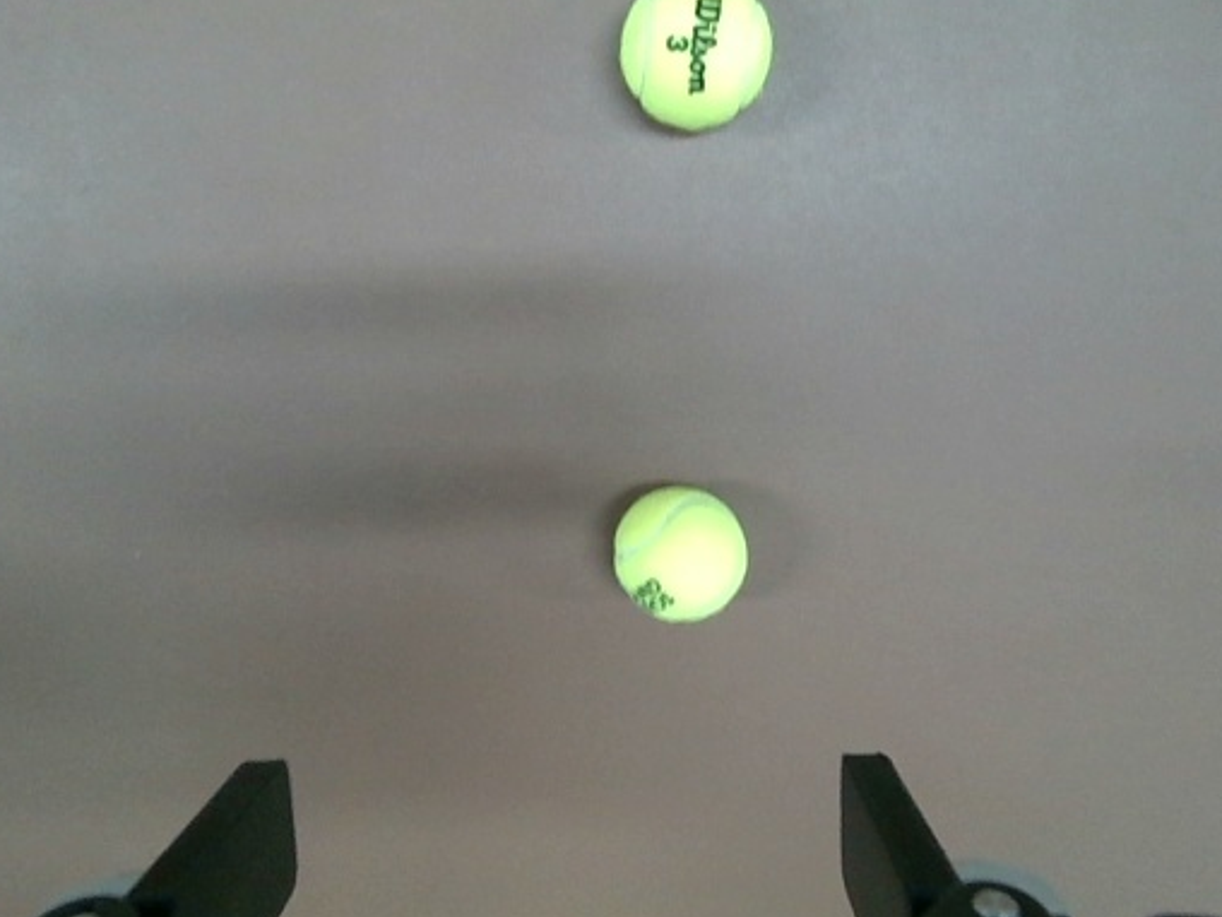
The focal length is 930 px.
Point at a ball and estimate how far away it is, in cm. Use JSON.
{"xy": [696, 51], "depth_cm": 39.5}
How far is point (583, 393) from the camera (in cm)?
49.7
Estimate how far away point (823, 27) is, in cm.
44.9
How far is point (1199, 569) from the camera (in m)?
0.507
